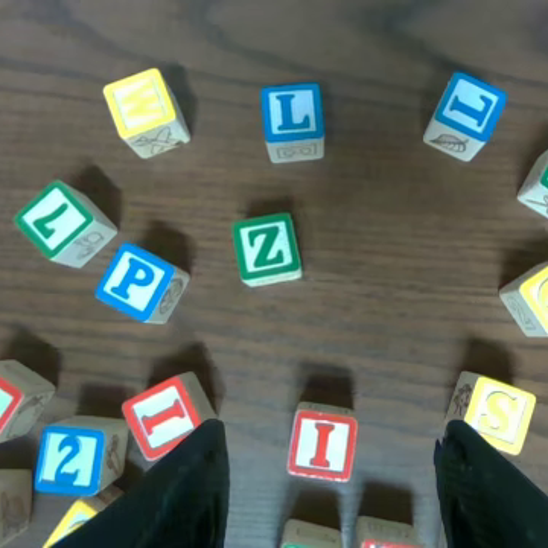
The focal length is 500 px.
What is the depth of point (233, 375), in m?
0.264
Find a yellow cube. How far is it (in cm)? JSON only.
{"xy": [547, 297], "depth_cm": 24.2}
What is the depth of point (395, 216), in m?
0.276
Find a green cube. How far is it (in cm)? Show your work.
Position in the image: (267, 248)
Edges: (261, 218), (273, 282)
Size in the image = √((273 - 261)² + (282 - 218)²) = 65 px
Real size ≈ 3.2 cm
Depth = focal length · real size / size in the image = 500 · 3.2 / 65 = 24.6 cm
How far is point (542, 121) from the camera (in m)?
0.284
